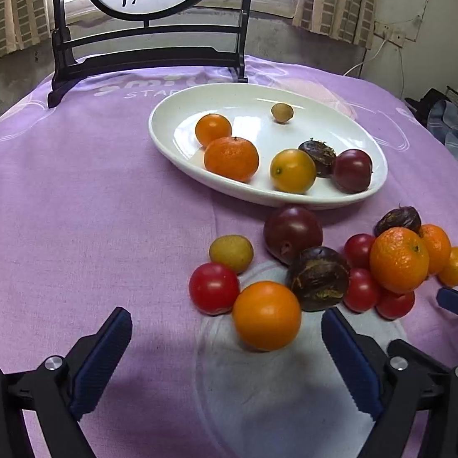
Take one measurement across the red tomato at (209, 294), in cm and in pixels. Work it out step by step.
Actual size ≈ 3.0 cm
Edges: (201, 312), (224, 266)
Size in pixels = √((224 − 201)² + (312 − 266)²) = 51 px
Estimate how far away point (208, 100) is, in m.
0.30
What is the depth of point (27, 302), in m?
0.14
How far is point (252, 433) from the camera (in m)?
0.11
